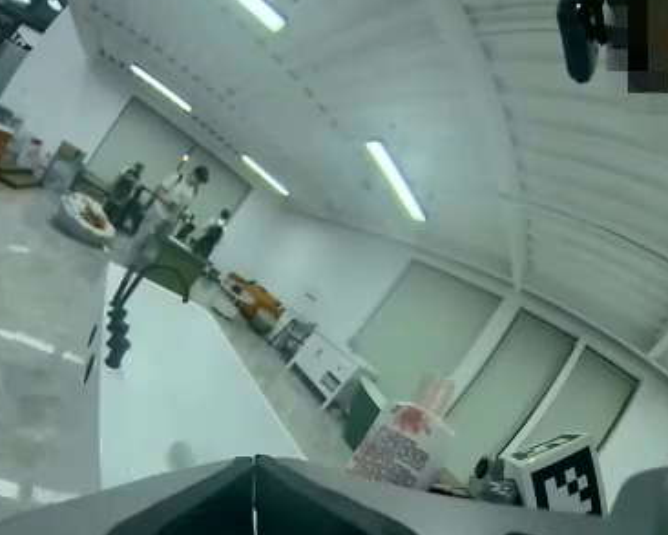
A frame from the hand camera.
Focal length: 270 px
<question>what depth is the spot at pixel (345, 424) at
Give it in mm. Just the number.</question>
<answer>3174</answer>
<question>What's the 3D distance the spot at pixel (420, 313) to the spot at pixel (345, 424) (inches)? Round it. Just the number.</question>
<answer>77</answer>
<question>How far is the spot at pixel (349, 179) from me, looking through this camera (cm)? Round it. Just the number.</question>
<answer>444</answer>
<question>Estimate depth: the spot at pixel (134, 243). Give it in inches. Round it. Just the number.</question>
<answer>111</answer>
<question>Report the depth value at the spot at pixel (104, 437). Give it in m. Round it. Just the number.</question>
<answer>0.35</answer>
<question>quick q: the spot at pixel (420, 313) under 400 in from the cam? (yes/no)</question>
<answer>Yes.</answer>
